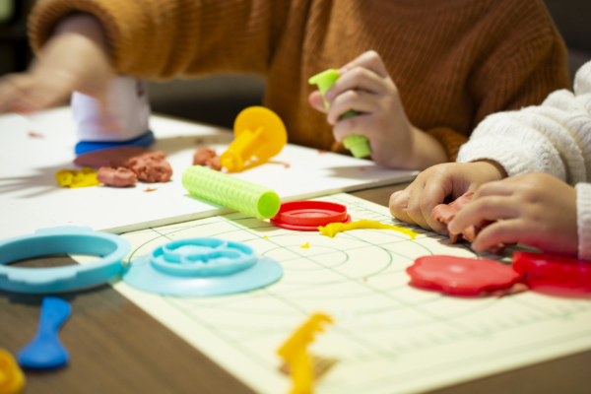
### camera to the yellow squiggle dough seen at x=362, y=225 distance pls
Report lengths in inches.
It's about 27.1 inches away.

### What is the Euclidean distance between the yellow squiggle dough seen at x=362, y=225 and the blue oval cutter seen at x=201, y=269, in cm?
I get 17.1 centimetres.

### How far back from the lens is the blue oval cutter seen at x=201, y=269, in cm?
56.8 centimetres, roughly.

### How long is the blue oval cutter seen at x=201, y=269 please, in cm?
Around 10.8 centimetres, longest side.

